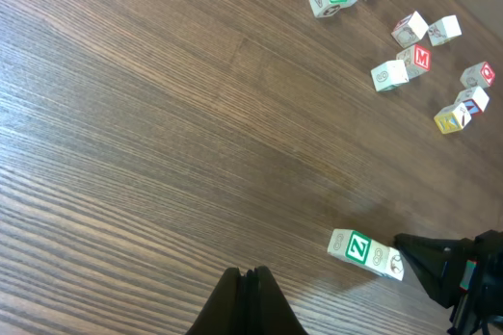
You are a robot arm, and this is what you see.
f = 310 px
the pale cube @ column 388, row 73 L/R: right
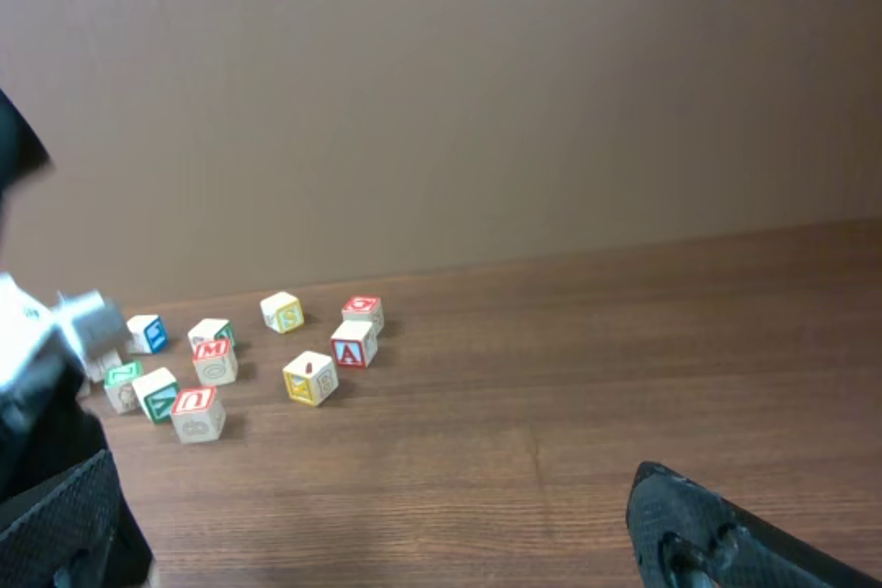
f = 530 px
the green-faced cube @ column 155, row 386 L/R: left
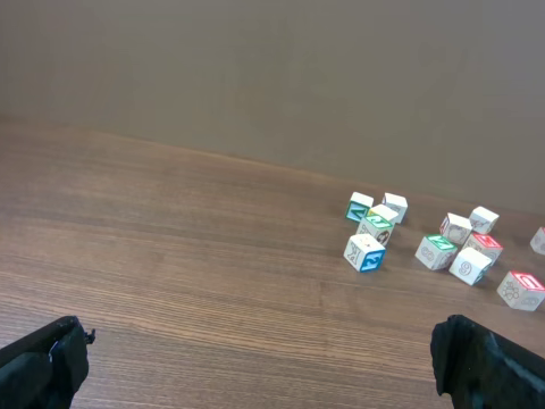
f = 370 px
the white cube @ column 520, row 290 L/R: right
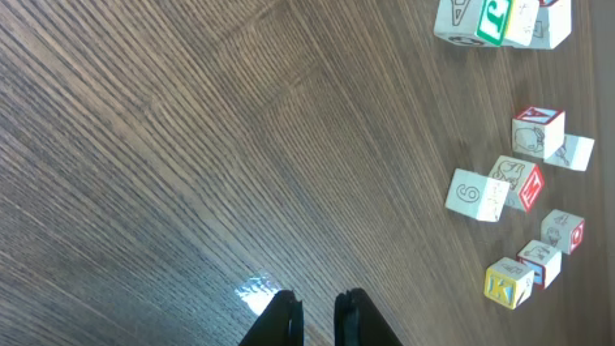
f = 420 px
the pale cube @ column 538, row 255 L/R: right
